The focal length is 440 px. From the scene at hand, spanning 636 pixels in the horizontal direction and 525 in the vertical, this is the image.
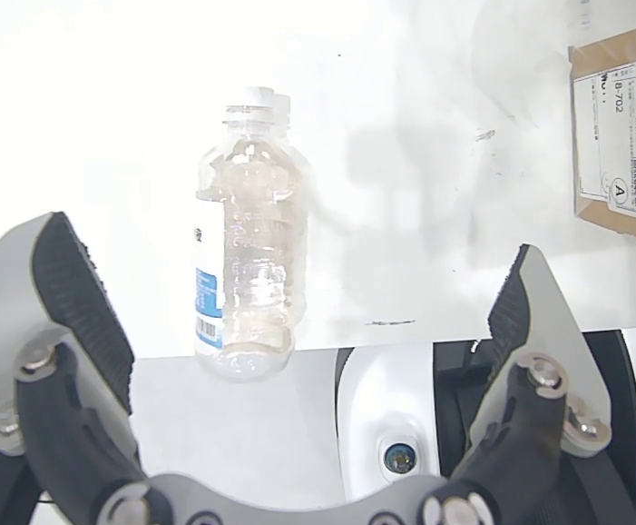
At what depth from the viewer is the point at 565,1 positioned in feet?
0.856

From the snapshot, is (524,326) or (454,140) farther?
(454,140)

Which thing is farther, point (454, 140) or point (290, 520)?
point (454, 140)

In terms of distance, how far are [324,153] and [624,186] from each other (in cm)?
17.8

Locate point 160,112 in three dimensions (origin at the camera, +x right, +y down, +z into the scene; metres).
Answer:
(-0.109, -0.103, 0.287)

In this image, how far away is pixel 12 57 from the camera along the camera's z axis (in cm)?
27.9

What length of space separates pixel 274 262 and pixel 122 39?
18.3cm

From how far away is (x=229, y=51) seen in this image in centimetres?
27.5

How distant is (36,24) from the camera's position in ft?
0.895

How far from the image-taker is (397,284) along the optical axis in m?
0.317

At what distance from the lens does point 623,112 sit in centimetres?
23.5

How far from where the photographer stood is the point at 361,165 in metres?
0.294

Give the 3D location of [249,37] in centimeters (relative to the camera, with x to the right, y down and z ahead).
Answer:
(-4.5, -14.8, 27.2)

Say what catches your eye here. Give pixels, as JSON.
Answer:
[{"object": "clear plastic bottle", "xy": [252, 235]}]

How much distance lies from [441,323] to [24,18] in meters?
0.365

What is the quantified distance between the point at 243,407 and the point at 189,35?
3.114 feet

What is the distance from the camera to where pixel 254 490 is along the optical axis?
112.5 centimetres

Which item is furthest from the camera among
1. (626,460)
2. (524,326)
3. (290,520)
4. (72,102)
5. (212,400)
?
(212,400)
